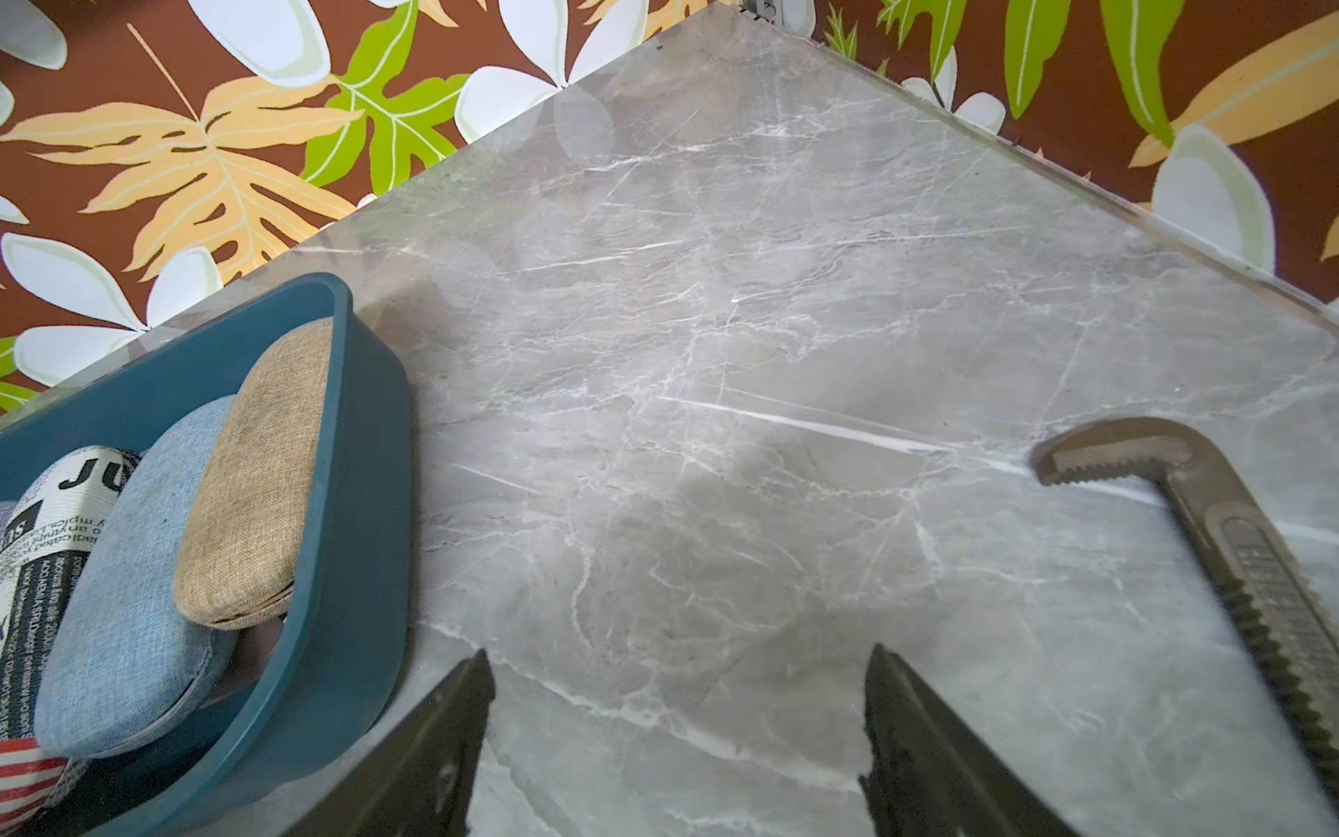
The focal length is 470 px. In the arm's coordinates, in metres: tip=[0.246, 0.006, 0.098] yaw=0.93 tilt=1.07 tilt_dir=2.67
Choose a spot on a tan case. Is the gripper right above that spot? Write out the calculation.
Tan case: at (254, 478)
Where the gripper would land: (745, 714)
Error right in the picture ≈ -0.183 m
Error up in the picture ≈ 0.075 m
Picture right, in the arm's axes = (cos(yaw), sin(yaw)) = (cos(0.93), sin(0.93)) = (0.598, 0.802)
Picture up, in the arm's axes = (-sin(yaw), cos(yaw)) = (-0.802, 0.598)
Move = error right * picture right + error up * picture up = -0.183 * (0.598, 0.802) + 0.075 * (-0.802, 0.598) = (-0.170, -0.102) m
Goal = tip + move = (0.246, 0.006) + (-0.170, -0.102) = (0.076, -0.096) m
Distance to move = sqrt((-0.170)^2 + (-0.102)^2) = 0.198 m
Lined up (within 0.02 m)? 0.198 >= 0.02, so no
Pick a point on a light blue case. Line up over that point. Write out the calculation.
Light blue case: at (124, 616)
Where the gripper would land: (745, 714)
Error right in the picture ≈ -0.228 m
Error up in the picture ≈ 0.028 m
Picture right, in the arm's axes = (cos(yaw), sin(yaw)) = (cos(0.93), sin(0.93)) = (0.598, 0.802)
Picture up, in the arm's axes = (-sin(yaw), cos(yaw)) = (-0.802, 0.598)
Move = error right * picture right + error up * picture up = -0.228 * (0.598, 0.802) + 0.028 * (-0.802, 0.598) = (-0.159, -0.166) m
Goal = tip + move = (0.246, 0.006) + (-0.159, -0.166) = (0.087, -0.160) m
Distance to move = sqrt((-0.159)^2 + (-0.166)^2) = 0.230 m
Lined up already (within 0.02 m)? 0.230 >= 0.02, so no
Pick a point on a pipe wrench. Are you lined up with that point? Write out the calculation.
Pipe wrench: at (1195, 521)
Where the gripper would land: (745, 714)
Error right in the picture ≈ 0.155 m
Error up in the picture ≈ 0.050 m
Picture right, in the arm's axes = (cos(yaw), sin(yaw)) = (cos(0.93), sin(0.93)) = (0.598, 0.802)
Picture up, in the arm's axes = (-sin(yaw), cos(yaw)) = (-0.802, 0.598)
Move = error right * picture right + error up * picture up = 0.155 * (0.598, 0.802) + 0.050 * (-0.802, 0.598) = (0.053, 0.154) m
Goal = tip + move = (0.246, 0.006) + (0.053, 0.154) = (0.299, 0.160) m
Distance to move = sqrt(0.053^2 + 0.154^2) = 0.163 m
Lined up (within 0.02 m)? 0.163 >= 0.02, so no
